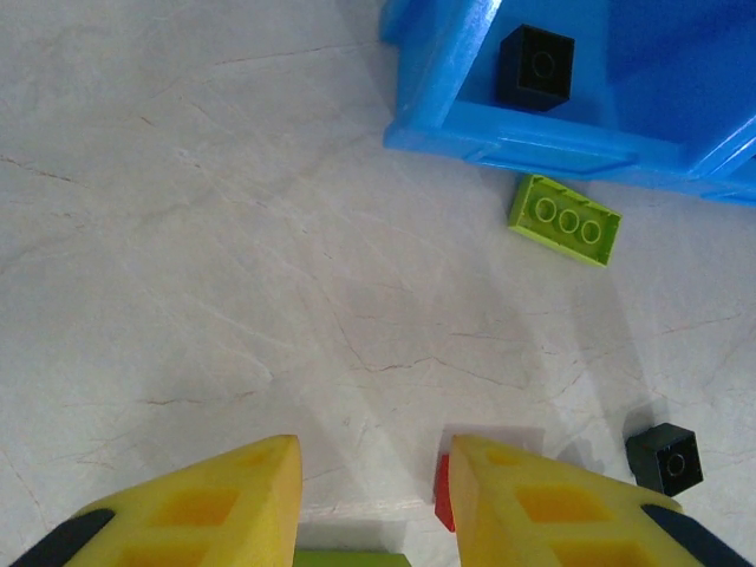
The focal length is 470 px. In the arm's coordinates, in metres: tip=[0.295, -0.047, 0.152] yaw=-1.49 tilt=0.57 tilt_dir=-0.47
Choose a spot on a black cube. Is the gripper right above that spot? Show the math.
Black cube: pixel (534, 82)
Spot straight below the gripper: (284, 365)
Offset right in the image ≈ 0.118 m
Offset up in the image ≈ 0.138 m
Image right, in the arm's axes = (cos(yaw), sin(yaw)) = (cos(-1.49), sin(-1.49)) = (0.081, -0.997)
Image up, in the arm's axes = (-sin(yaw), cos(yaw)) = (0.997, 0.081)
Move = offset right * image right + offset up * image up = 0.118 * (0.081, -0.997) + 0.138 * (0.997, 0.081) = (0.147, -0.106) m
Target = tip + move = (0.295, -0.047) + (0.147, -0.106) = (0.442, -0.153) m
Length of the move = sqrt(0.147^2 + (-0.106)^2) = 0.181 m
Lined up (within 0.02 m)? 0.181 >= 0.02, so no
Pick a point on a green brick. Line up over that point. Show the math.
Green brick: pixel (549, 213)
Spot straight below the gripper: (284, 365)
Offset right in the image ≈ 0.141 m
Offset up in the image ≈ 0.077 m
Image right, in the arm's axes = (cos(yaw), sin(yaw)) = (cos(-1.49), sin(-1.49)) = (0.081, -0.997)
Image up, in the arm's axes = (-sin(yaw), cos(yaw)) = (0.997, 0.081)
Move = offset right * image right + offset up * image up = 0.141 * (0.081, -0.997) + 0.077 * (0.997, 0.081) = (0.088, -0.134) m
Target = tip + move = (0.295, -0.047) + (0.088, -0.134) = (0.383, -0.181) m
Length of the move = sqrt(0.088^2 + (-0.134)^2) = 0.160 m
Lined up before moving (within 0.02 m)? 0.160 >= 0.02, so no
